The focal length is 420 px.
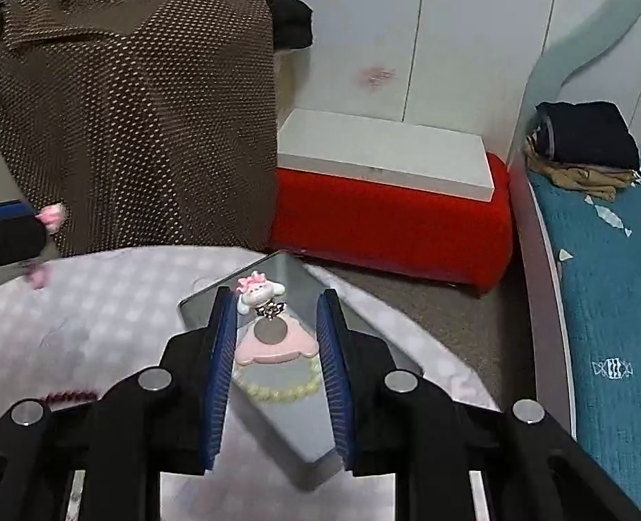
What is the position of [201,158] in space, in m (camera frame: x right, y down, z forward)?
(-0.229, -0.195, 0.778)

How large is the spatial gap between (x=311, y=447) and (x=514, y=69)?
49.83 inches

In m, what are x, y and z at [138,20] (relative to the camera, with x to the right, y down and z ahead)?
(-0.289, -0.381, 0.557)

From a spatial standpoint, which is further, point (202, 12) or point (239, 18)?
point (239, 18)

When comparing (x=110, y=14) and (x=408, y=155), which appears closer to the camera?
(x=110, y=14)

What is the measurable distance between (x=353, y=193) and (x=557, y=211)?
548 mm

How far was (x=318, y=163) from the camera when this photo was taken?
113.5 cm

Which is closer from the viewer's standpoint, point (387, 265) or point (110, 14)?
point (110, 14)

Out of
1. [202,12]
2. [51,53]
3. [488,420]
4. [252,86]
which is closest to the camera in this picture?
[488,420]

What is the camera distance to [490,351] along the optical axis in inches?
45.79

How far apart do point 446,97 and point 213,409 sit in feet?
4.373

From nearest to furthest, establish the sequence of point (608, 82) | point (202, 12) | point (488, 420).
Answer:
point (488, 420) < point (202, 12) < point (608, 82)

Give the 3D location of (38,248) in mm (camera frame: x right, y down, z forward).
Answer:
(-110, -1, 141)

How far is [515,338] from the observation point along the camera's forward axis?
1191 mm

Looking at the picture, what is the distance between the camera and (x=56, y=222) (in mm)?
152

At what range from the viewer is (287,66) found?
48.37 inches

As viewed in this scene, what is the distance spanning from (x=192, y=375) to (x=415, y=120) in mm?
1353

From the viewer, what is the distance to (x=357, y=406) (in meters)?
0.082

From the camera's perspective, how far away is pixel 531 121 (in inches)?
44.37

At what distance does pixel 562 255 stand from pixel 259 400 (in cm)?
85.2

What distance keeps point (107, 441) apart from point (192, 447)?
0.015 meters

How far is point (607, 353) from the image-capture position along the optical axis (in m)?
0.654

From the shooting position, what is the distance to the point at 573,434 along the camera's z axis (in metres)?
0.578
